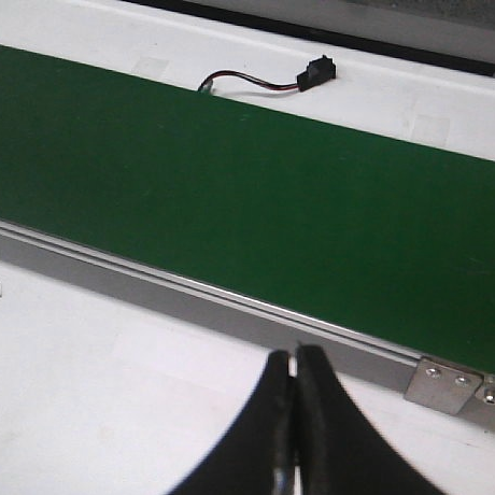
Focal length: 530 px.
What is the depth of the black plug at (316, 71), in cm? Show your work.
Actual span ≈ 3.9 cm
Opposite edges: (297, 81), (333, 64)
Apparent span = √((333 - 297)² + (81 - 64)²) = 40 px
Depth = focal length · actual span / apparent span = 530 · 3.9 / 40 = 51.7 cm
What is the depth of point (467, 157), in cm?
35.9
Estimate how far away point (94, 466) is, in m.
0.326
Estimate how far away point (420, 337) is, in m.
0.292
